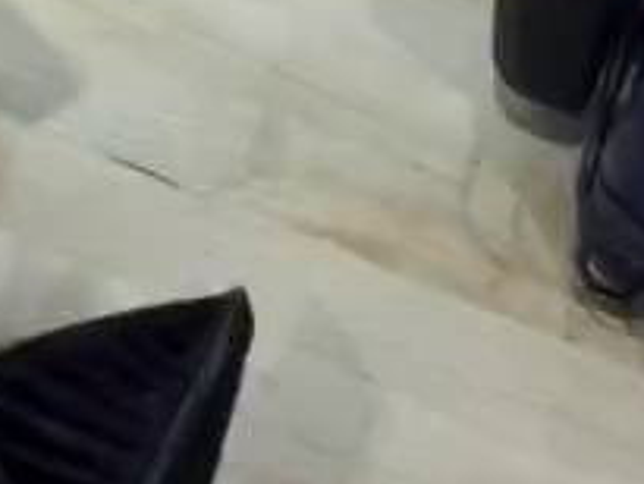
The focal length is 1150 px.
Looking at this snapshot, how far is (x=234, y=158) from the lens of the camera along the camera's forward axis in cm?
48.3

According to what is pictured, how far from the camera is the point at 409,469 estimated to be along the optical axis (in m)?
0.44

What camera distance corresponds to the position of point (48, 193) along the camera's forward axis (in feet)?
1.56

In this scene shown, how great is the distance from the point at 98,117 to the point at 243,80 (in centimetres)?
6.0

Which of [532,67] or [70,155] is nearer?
[532,67]

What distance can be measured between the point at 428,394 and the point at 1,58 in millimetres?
224

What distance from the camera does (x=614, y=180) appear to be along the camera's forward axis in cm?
40.1

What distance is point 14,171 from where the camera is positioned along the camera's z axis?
0.48m

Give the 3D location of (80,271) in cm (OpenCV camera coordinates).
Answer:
(-9.2, 1.1, 46.5)

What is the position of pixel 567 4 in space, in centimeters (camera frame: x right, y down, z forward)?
(8.4, -8.2, 38.7)

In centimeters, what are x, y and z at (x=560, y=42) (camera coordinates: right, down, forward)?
(8.7, -7.3, 40.9)

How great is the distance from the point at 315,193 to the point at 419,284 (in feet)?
0.19

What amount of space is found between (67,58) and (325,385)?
0.18 metres

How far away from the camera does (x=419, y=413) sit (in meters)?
0.45

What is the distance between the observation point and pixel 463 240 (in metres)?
0.47

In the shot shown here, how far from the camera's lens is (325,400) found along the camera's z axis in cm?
44.7

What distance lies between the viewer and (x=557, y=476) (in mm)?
437

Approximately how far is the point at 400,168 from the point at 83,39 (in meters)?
0.14

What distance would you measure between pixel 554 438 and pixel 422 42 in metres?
0.18
